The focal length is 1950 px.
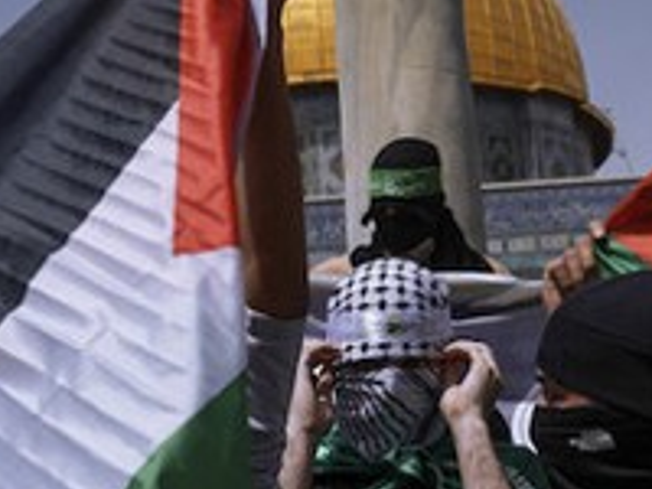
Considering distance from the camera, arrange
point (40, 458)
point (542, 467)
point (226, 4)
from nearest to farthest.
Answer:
1. point (40, 458)
2. point (226, 4)
3. point (542, 467)

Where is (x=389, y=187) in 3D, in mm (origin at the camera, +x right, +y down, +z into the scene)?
(166, -149, 5091)

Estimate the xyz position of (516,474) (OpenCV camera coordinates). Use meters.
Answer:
(0.37, 0.45, 3.78)

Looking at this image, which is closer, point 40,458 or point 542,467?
point 40,458

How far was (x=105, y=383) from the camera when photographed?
2624mm

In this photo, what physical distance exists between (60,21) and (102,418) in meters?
0.75

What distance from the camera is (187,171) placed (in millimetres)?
2832

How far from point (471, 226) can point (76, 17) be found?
5451 mm

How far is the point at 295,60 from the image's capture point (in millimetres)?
45267

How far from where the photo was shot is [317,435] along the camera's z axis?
3.48 meters

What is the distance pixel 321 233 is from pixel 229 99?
101ft

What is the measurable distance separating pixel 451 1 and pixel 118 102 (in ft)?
18.5

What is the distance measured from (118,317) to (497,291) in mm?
2428

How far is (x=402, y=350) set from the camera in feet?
12.3

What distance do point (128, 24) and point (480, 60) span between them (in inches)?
1781

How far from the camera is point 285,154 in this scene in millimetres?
3054

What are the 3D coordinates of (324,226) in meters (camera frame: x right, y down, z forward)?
(-0.03, -0.32, 34.30)

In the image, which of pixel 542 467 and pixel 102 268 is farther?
pixel 542 467

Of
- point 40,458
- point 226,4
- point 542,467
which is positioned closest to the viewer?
point 40,458

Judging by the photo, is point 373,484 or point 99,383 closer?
point 99,383

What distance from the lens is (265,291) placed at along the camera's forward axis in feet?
10.1

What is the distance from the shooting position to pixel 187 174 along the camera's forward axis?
9.28 feet

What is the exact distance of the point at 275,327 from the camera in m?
3.10
